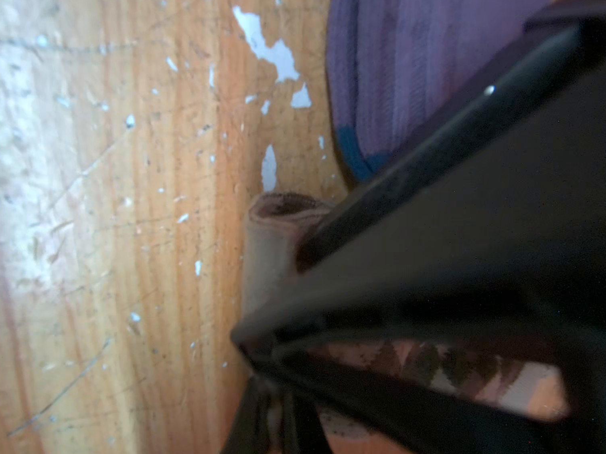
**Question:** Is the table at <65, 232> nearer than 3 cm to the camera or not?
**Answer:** no

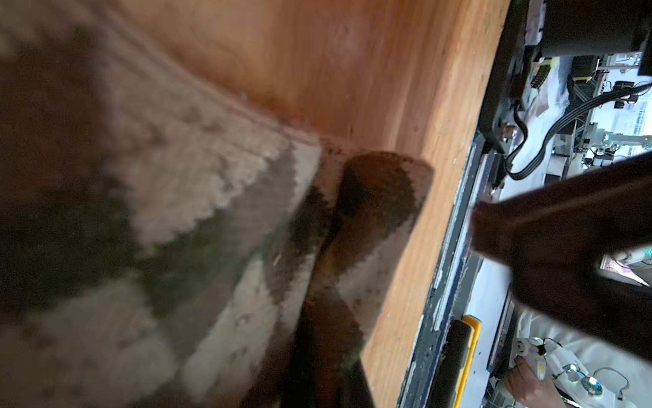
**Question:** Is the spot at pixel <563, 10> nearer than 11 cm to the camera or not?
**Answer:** no

